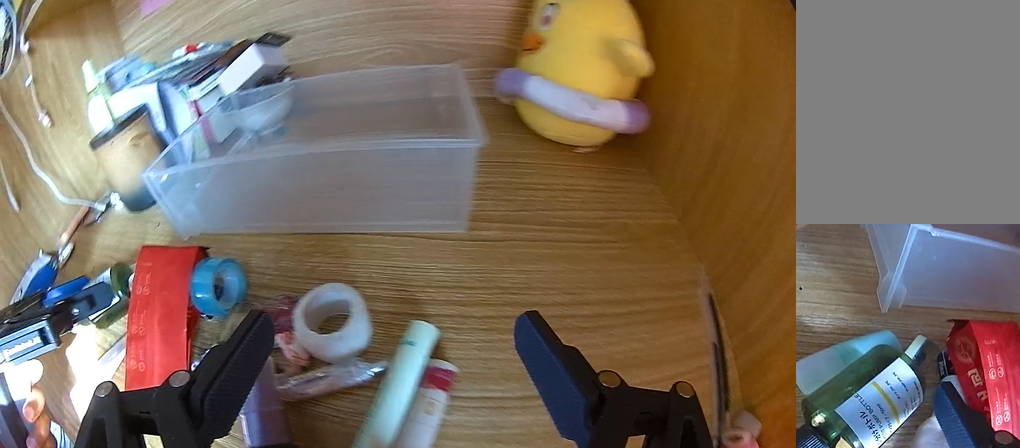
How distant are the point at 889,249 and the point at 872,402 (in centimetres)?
13.5

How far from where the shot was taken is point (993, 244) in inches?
7.56

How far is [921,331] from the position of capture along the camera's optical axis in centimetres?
20.4

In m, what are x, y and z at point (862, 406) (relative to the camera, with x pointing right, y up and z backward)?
(-0.019, -0.030, -0.106)

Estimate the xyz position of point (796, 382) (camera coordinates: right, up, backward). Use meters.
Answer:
(-0.066, -0.029, -0.142)

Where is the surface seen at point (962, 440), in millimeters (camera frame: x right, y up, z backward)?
(21, -38, -87)

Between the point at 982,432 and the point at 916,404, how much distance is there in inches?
1.93

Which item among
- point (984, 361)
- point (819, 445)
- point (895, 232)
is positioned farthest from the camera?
point (895, 232)

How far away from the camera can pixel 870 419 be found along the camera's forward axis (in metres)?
0.105

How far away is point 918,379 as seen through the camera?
12.8cm

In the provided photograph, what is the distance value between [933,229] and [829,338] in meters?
0.106

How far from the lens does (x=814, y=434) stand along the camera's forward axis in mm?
99

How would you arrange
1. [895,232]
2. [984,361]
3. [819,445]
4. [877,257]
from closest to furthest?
[819,445] → [984,361] → [895,232] → [877,257]

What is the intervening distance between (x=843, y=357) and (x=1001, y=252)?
152 millimetres

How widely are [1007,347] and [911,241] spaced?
97 mm

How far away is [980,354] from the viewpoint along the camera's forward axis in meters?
0.144

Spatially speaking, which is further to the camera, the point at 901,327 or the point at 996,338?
the point at 901,327

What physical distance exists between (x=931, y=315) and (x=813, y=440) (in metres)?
0.151

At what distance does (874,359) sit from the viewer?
0.126m

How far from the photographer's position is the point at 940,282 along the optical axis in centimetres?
21.8

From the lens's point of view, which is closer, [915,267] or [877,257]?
[915,267]

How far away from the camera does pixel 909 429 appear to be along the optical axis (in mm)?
149

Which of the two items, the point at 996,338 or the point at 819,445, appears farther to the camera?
the point at 996,338
